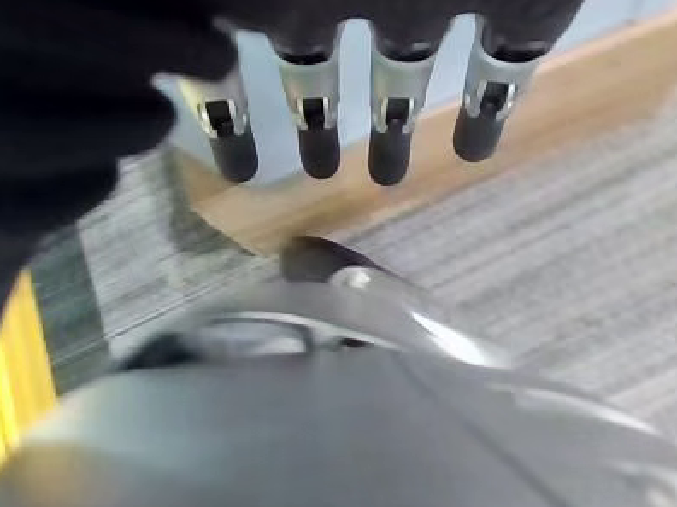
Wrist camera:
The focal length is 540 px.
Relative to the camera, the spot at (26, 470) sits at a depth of 0.157 m.
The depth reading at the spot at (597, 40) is 0.457 m.
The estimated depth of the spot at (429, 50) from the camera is 0.122 m.
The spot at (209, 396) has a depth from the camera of 0.187 m.
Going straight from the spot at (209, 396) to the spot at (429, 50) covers 0.133 m.
